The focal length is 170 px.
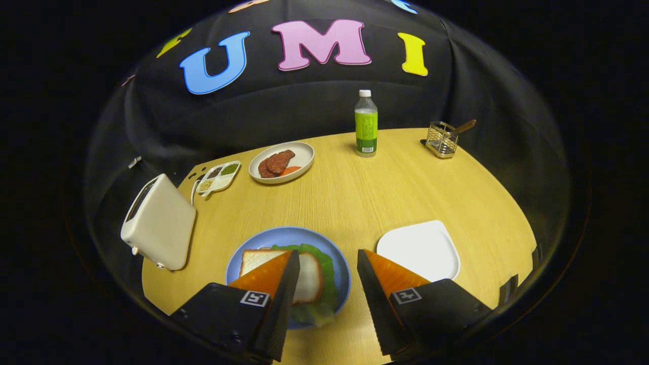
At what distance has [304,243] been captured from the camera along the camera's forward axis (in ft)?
0.833

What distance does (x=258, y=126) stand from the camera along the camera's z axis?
58.0 cm

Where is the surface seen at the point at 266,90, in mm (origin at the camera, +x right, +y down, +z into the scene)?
(-231, -415, 474)

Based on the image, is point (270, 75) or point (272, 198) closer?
point (272, 198)

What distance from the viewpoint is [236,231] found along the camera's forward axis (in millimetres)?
305

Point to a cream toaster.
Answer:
[159,223]

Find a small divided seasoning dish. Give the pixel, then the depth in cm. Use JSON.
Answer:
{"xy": [219, 177], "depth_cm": 46.3}

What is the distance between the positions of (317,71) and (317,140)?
1.020 feet

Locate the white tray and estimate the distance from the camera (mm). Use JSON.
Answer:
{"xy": [418, 248], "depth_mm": 229}

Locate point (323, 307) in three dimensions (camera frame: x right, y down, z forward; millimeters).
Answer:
(-7, 168, 154)

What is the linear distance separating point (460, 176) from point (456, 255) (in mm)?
260

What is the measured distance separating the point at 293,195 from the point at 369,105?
1.028ft

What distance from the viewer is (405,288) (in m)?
0.076

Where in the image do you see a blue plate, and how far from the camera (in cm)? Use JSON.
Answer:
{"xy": [291, 236], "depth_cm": 26.7}

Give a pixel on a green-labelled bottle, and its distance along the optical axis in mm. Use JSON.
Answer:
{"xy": [365, 124], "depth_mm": 382}

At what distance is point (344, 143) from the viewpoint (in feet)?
1.799

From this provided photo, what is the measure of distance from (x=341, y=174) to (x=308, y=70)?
0.456 meters

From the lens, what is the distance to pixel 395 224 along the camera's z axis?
27.9 centimetres

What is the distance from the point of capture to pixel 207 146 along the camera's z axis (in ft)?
1.951

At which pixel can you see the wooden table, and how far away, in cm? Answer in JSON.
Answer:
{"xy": [365, 187], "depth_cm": 36.7}

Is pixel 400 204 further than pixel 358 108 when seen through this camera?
No

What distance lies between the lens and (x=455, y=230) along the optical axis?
23.4 cm

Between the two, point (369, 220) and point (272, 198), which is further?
point (272, 198)
